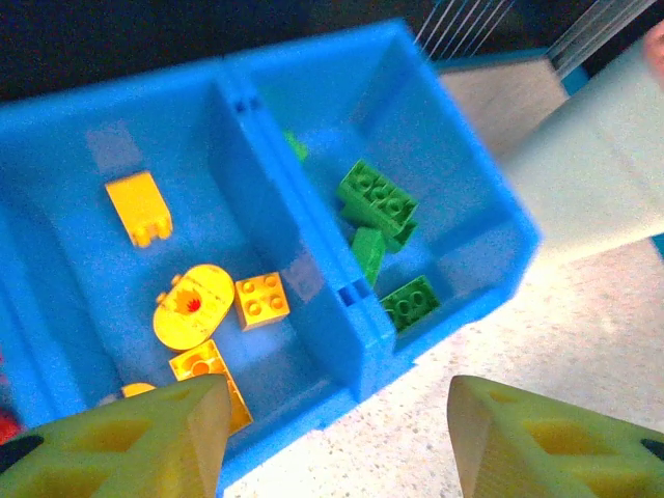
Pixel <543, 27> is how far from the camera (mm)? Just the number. 524
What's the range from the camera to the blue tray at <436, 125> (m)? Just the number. 0.321
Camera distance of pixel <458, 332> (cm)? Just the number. 37.4
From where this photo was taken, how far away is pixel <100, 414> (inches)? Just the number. 2.8
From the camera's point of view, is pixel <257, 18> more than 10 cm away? yep
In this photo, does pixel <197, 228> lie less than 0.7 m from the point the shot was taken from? yep
